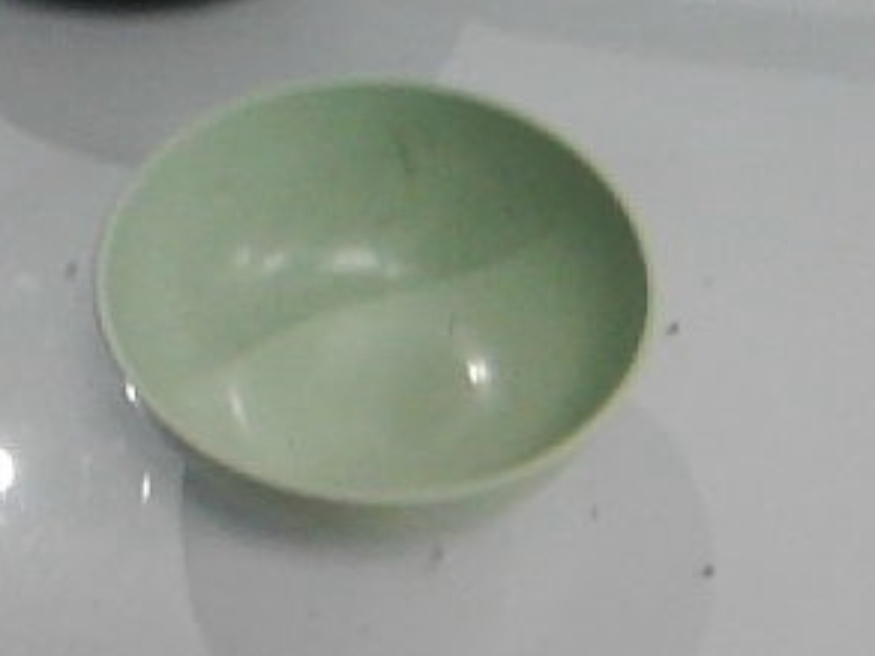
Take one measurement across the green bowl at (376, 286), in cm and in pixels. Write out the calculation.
Actual size ≈ 13.3 cm
Edges: (97, 295), (648, 295)
Apparent size = 648 − 97 = 551 px
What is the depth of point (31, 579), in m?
0.367
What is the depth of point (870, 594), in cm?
38.3
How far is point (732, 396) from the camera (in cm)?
41.6
